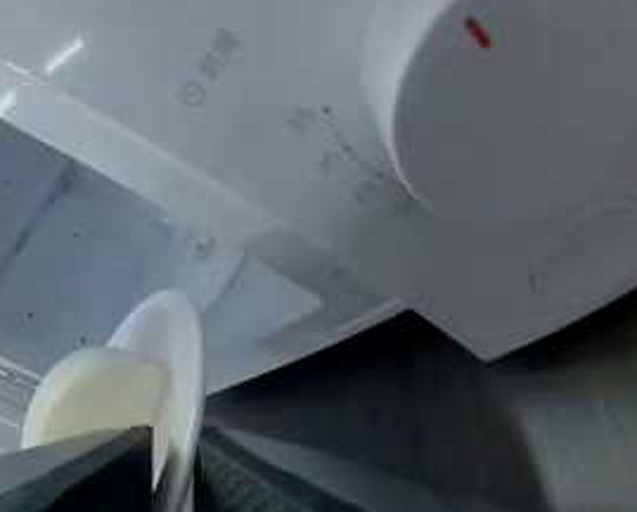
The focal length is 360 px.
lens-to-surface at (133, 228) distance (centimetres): 43
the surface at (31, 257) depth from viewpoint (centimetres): 30
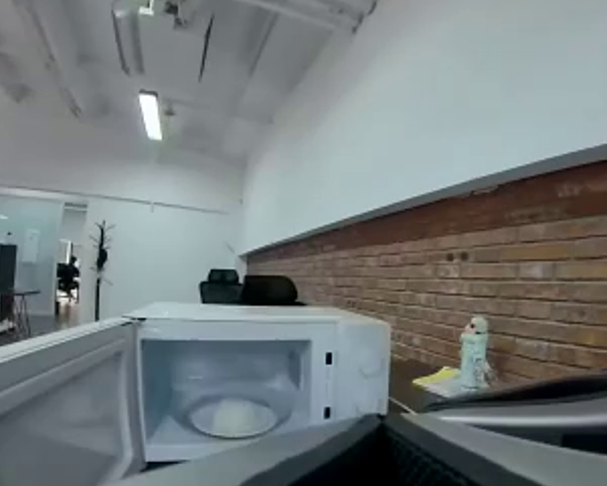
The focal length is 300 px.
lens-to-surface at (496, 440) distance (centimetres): 6
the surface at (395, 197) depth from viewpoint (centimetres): 124
